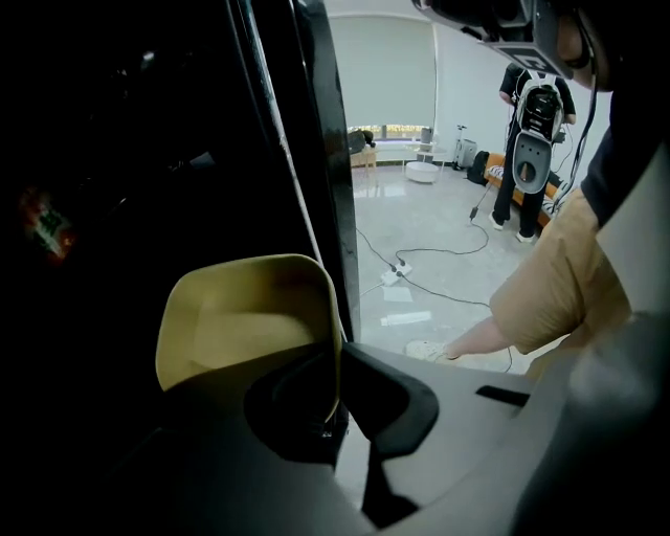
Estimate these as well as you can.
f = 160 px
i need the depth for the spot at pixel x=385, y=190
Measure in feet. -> Roughly 6.9 feet
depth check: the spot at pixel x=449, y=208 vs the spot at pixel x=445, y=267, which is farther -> The spot at pixel x=449, y=208
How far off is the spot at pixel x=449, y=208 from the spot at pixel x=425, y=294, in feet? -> Roughly 4.5 feet
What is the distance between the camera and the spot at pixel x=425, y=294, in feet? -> Roughly 3.3 feet
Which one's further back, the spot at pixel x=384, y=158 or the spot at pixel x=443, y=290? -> The spot at pixel x=384, y=158
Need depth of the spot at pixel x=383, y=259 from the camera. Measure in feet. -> Roughly 4.2 feet
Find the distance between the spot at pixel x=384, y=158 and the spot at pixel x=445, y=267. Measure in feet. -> Roughly 8.5 feet
